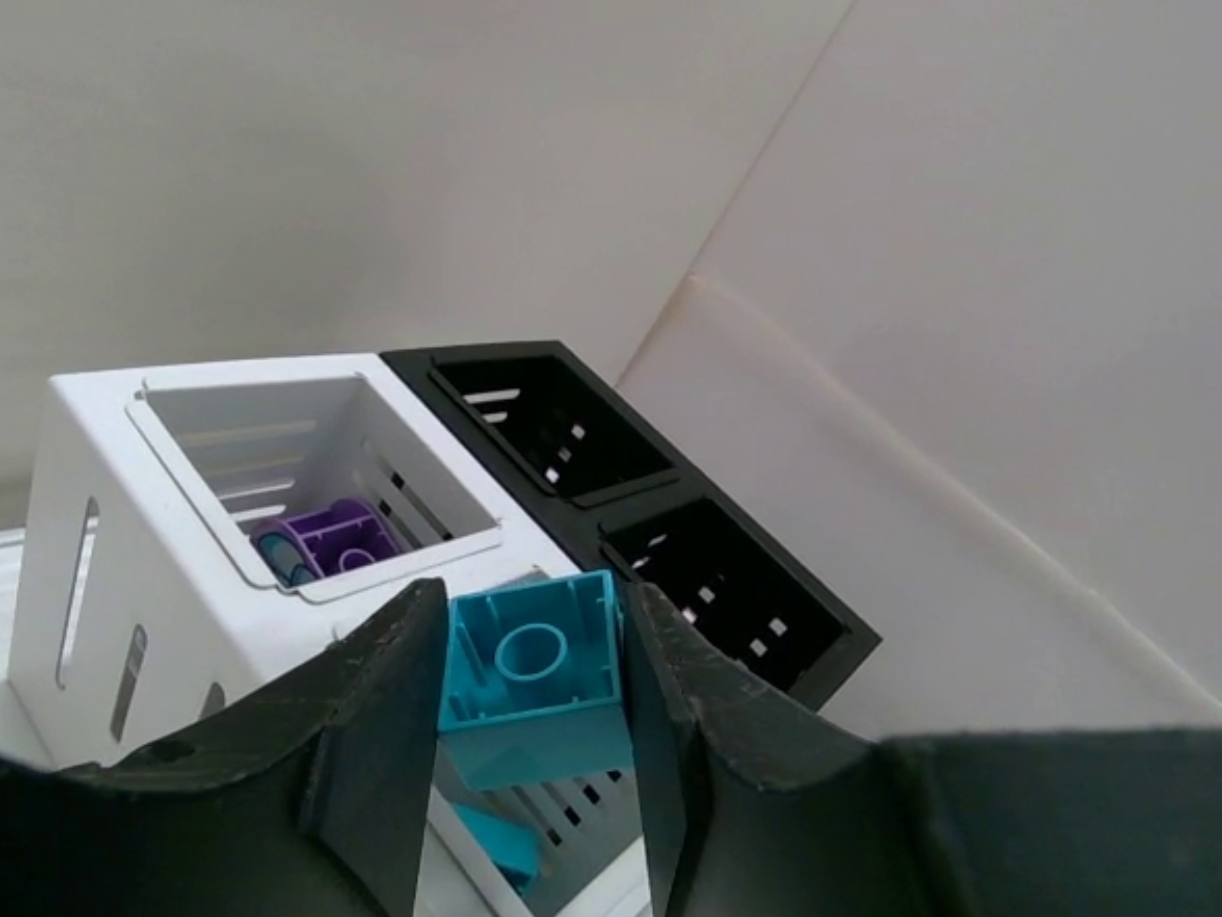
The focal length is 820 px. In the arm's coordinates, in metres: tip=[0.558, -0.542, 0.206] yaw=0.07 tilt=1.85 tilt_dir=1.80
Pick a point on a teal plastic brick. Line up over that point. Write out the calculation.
Teal plastic brick: at (526, 666)
Going straight down, the gripper lands at: (523, 611)
Offset right in the image: about 0.005 m
Offset up in the image: about -0.005 m
Image right, in the arm's axes = (cos(yaw), sin(yaw)) = (cos(0.07), sin(0.07)) = (0.998, 0.070)
Image up, in the arm's axes = (-sin(yaw), cos(yaw)) = (-0.070, 0.998)
Move = offset right * image right + offset up * image up = 0.005 * (0.998, 0.070) + (-0.005) * (-0.070, 0.998) = (0.005, -0.005) m
New position = tip + move = (0.558, -0.542) + (0.005, -0.005) = (0.563, -0.547) m
Length of the move = sqrt(0.005^2 + (-0.005)^2) = 0.007 m
Lined up before moving (within 0.02 m)? 0.007 < 0.02, so yes
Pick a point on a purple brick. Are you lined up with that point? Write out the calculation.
Purple brick: at (339, 535)
Going straight down, the gripper lands at: (523, 611)
Offset right in the image: about -0.033 m
Offset up in the image: about 0.100 m
Image right, in the arm's axes = (cos(yaw), sin(yaw)) = (cos(0.07), sin(0.07)) = (0.998, 0.070)
Image up, in the arm's axes = (-sin(yaw), cos(yaw)) = (-0.070, 0.998)
Move = offset right * image right + offset up * image up = -0.033 * (0.998, 0.070) + 0.100 * (-0.070, 0.998) = (-0.040, 0.097) m
New position = tip + move = (0.558, -0.542) + (-0.040, 0.097) = (0.518, -0.445) m
Length of the move = sqrt((-0.040)^2 + 0.097^2) = 0.105 m
Lined up (within 0.02 m)? 0.105 >= 0.02, so no
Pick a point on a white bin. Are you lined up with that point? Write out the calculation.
White bin: at (100, 583)
Going straight down, the gripper lands at: (523, 611)
Offset right in the image: about -0.085 m
Offset up in the image: about 0.047 m
Image right, in the arm's axes = (cos(yaw), sin(yaw)) = (cos(0.07), sin(0.07)) = (0.998, 0.070)
Image up, in the arm's axes = (-sin(yaw), cos(yaw)) = (-0.070, 0.998)
Move = offset right * image right + offset up * image up = -0.085 * (0.998, 0.070) + 0.047 * (-0.070, 0.998) = (-0.088, 0.041) m
New position = tip + move = (0.558, -0.542) + (-0.088, 0.041) = (0.470, -0.501) m
Length of the move = sqrt((-0.088)^2 + 0.041^2) = 0.097 m
Lined up (within 0.02 m)? 0.097 >= 0.02, so no
